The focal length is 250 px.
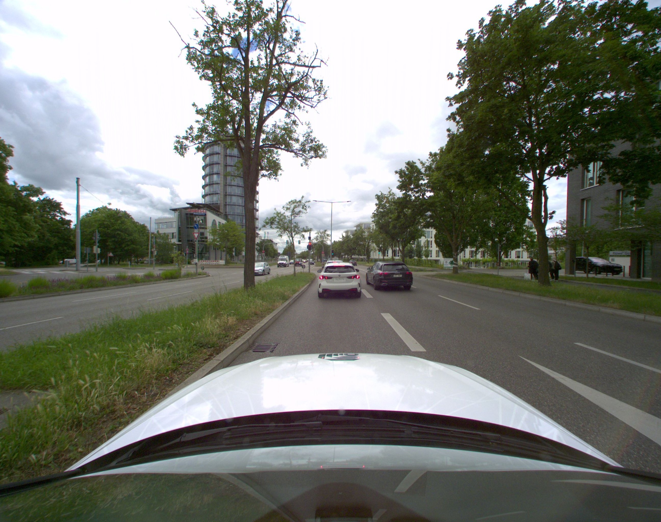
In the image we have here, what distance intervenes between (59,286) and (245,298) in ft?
43.4

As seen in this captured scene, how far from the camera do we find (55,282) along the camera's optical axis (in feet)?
41.9

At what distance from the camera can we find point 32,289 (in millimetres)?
11912

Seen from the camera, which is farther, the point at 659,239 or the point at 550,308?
the point at 659,239

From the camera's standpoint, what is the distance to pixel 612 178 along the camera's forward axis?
8377mm

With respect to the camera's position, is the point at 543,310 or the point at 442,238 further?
the point at 442,238

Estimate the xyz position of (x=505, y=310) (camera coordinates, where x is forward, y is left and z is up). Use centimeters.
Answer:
(726, -500, -147)

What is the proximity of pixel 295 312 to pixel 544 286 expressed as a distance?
11.2m

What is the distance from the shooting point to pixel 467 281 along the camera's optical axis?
1454 cm

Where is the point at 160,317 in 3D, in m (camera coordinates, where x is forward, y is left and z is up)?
(5.11, 3.61, -1.18)

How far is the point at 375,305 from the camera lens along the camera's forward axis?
8.39m

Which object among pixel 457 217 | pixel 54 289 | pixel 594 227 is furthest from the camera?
pixel 457 217

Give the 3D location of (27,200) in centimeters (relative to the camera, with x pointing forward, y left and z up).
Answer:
(2329, 2895, 545)

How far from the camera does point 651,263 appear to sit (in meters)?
15.1

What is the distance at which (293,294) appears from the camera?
10.4 metres

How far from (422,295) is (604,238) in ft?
38.8

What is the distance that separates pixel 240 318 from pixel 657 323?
31.8ft

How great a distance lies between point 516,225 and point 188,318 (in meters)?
38.9

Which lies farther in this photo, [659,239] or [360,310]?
[659,239]

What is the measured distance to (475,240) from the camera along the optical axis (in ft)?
108

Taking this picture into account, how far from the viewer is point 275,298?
8355 mm

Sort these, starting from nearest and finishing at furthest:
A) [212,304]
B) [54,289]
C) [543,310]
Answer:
[212,304]
[543,310]
[54,289]

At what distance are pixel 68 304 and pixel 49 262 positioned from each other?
87995 millimetres
